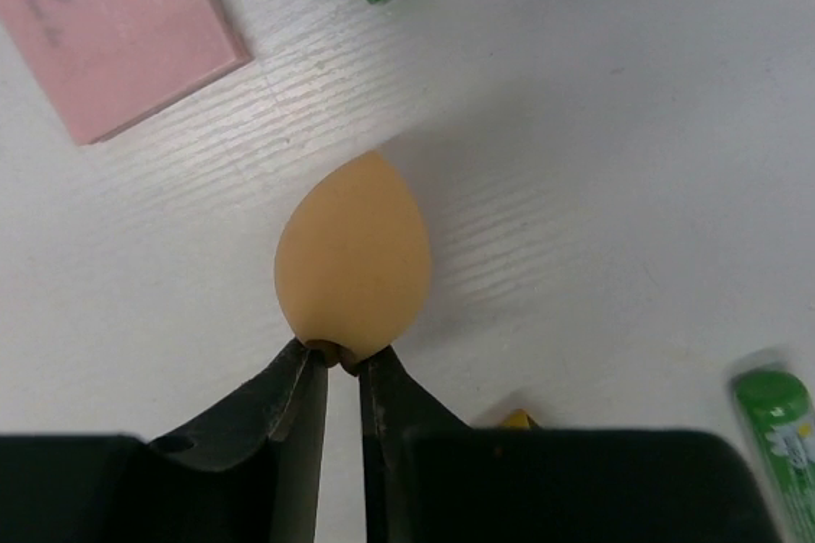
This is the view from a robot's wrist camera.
Which object has less sideways clearance from the picture's right border, the green tube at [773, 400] or the peach egg-shaped sponge? the green tube
If the peach egg-shaped sponge were in the middle of the frame, which direction, left or right, would the camera turn to put the green tube there instead? right
After a quarter turn clockwise of the image, which of the green tube or the peach egg-shaped sponge lies closer to the right edge? the peach egg-shaped sponge
